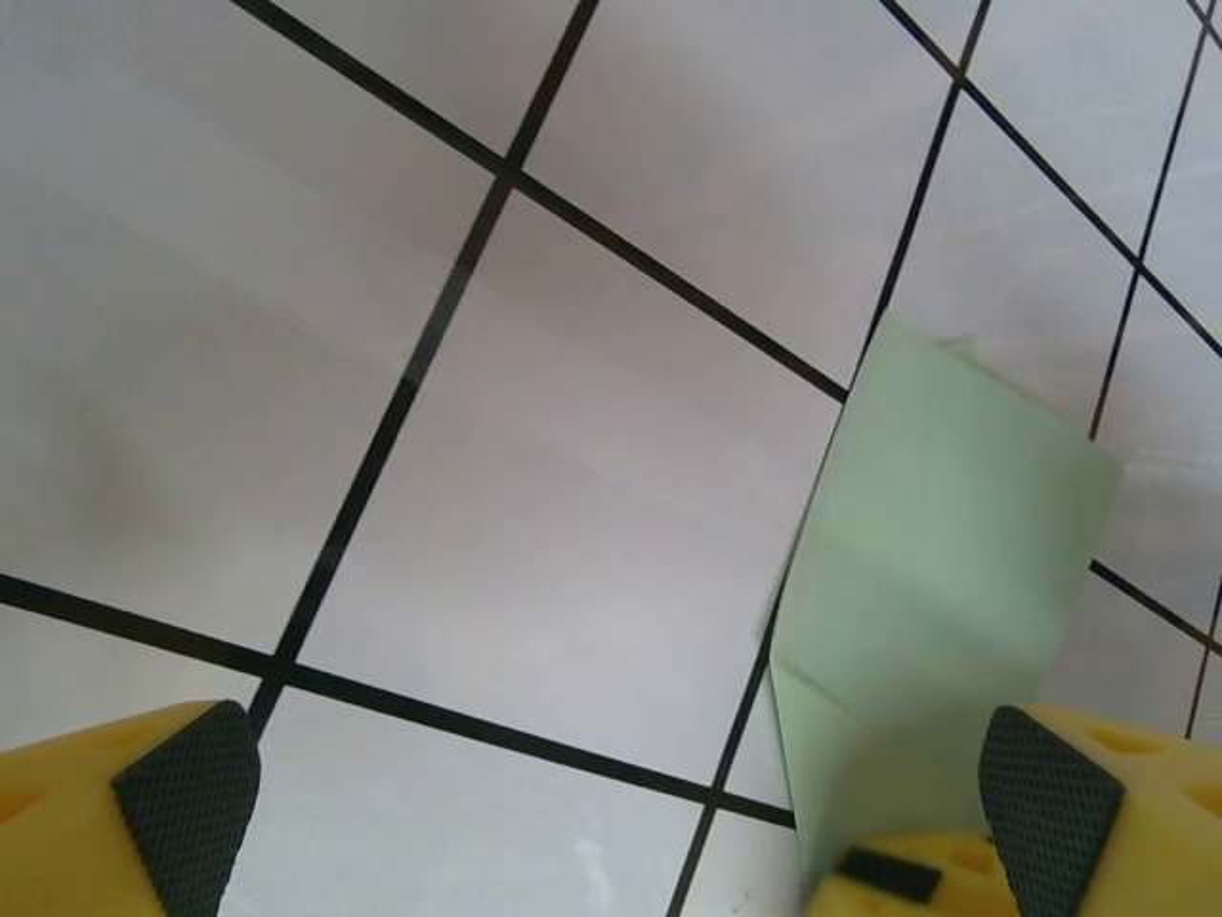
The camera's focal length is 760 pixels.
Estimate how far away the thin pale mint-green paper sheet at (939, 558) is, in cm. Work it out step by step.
Real size ≈ 14.3 cm
Endpoints: (820, 875), (1005, 385)
Apparent size = √((1005 − 820)² + (875 − 385)²) = 524 px
Distance = focal length × real size / apparent size = 760 × 14.3 / 524 = 20.7 cm
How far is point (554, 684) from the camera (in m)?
0.152
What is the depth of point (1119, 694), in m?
0.248
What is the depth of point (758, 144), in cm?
17.4
